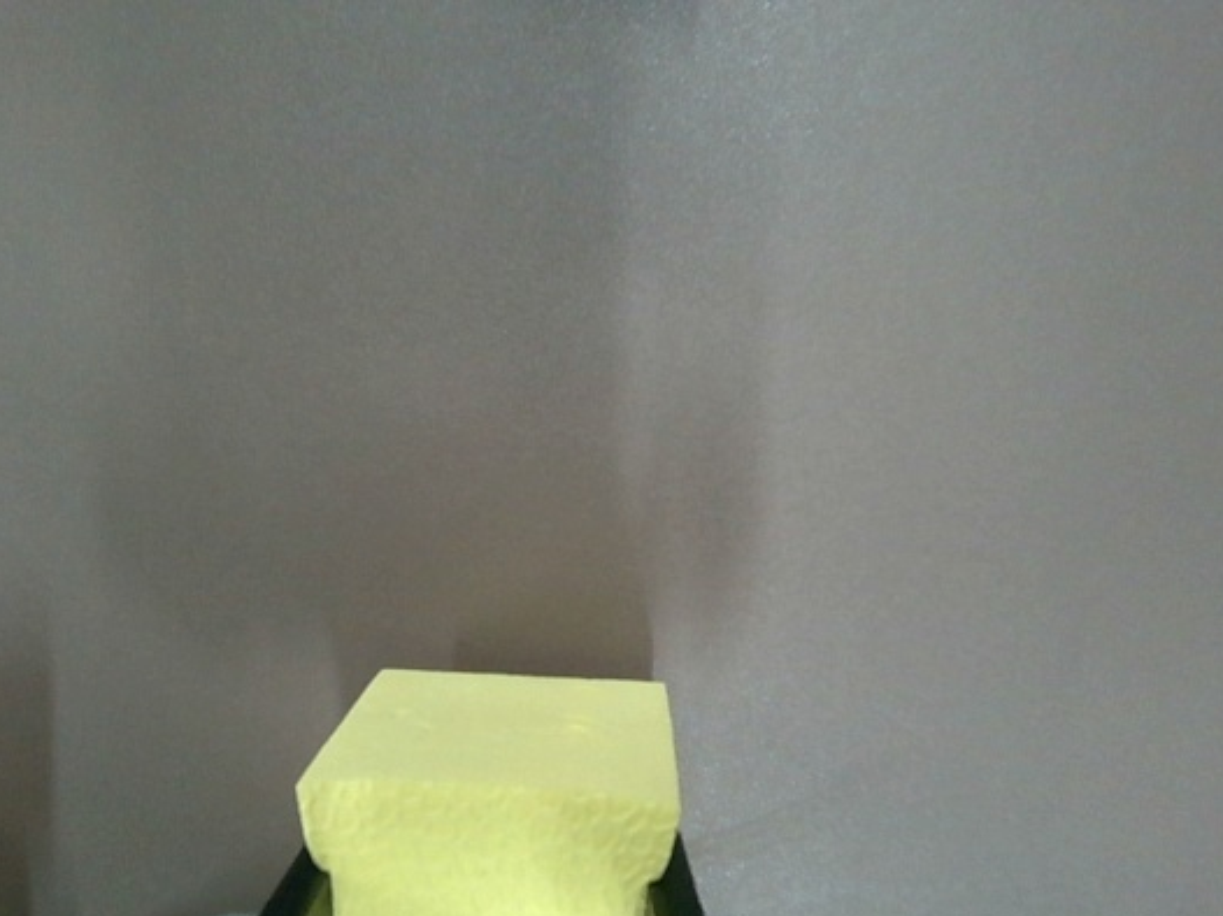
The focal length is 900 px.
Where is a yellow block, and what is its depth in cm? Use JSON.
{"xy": [489, 814], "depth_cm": 13.3}
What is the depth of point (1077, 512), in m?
0.193
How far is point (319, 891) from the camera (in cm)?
13.6
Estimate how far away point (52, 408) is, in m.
0.201
